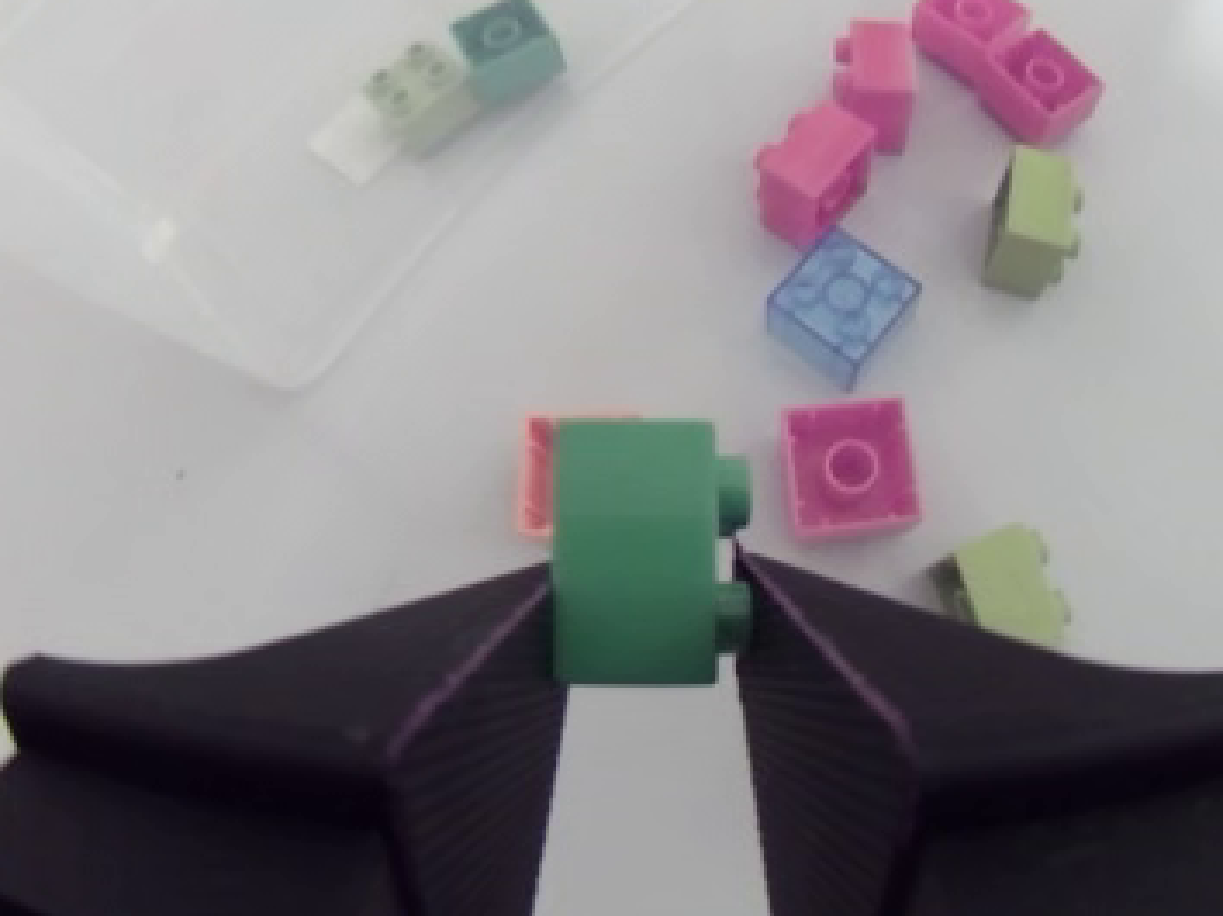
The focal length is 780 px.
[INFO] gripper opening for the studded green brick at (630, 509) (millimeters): 21
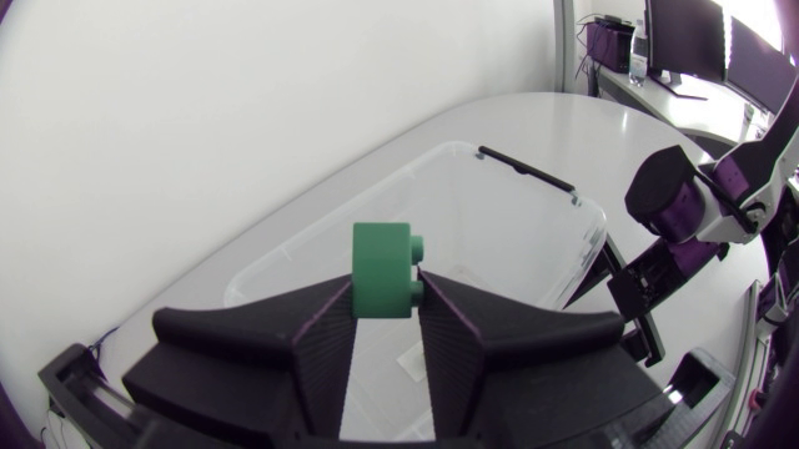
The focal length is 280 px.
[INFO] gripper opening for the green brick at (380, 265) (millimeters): 21
